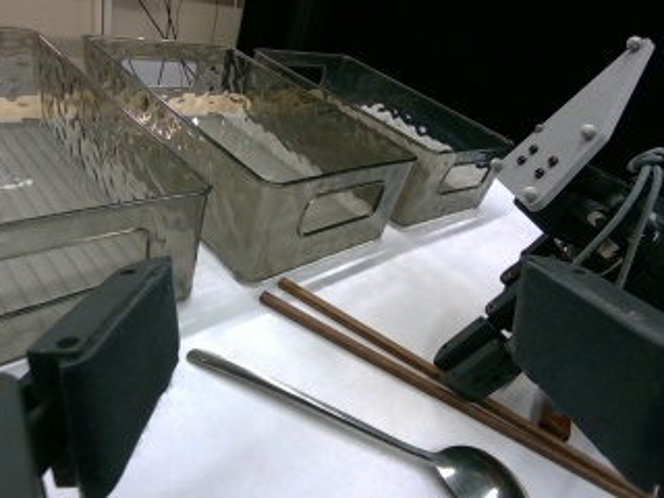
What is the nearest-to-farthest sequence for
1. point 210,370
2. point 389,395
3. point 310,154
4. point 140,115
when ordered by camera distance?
point 210,370 → point 389,395 → point 140,115 → point 310,154

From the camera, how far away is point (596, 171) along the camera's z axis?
20.5cm

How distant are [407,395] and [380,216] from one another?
0.501 feet

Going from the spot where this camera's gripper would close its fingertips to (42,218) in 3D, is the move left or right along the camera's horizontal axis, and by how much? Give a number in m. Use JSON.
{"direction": "left", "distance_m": 0.116}

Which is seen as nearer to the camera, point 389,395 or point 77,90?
point 389,395

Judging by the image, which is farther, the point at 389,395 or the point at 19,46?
the point at 19,46

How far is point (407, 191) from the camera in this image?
39.3 centimetres

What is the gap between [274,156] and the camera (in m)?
0.460

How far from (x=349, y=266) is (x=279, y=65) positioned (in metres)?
0.244

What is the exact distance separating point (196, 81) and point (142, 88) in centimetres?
17.0

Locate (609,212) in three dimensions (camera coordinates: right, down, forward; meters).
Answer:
(0.122, -0.016, 0.204)

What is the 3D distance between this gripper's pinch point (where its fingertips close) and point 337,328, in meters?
0.173

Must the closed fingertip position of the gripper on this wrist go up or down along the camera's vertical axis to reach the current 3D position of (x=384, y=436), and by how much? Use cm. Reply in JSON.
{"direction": "down", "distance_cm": 8.4}

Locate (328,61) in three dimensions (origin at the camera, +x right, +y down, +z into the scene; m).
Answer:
(-0.005, -0.240, 0.575)

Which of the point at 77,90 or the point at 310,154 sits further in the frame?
the point at 310,154

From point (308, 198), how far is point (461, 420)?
0.506 ft

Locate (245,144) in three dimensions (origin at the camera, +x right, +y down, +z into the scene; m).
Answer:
(-0.090, -0.109, 0.466)

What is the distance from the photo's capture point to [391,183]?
34.0cm

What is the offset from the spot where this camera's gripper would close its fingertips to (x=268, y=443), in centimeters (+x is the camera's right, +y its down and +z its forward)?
(-3.3, 8.2, 9.1)

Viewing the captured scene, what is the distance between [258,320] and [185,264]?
0.181 feet

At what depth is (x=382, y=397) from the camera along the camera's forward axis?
248 millimetres

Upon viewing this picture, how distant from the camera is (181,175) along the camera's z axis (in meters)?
0.242

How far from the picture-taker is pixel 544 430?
263 mm

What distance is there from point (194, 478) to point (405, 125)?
1.502ft

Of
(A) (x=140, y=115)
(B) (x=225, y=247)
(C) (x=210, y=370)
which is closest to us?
(C) (x=210, y=370)

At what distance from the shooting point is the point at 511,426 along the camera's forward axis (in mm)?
256

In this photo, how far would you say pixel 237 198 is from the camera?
0.266 meters
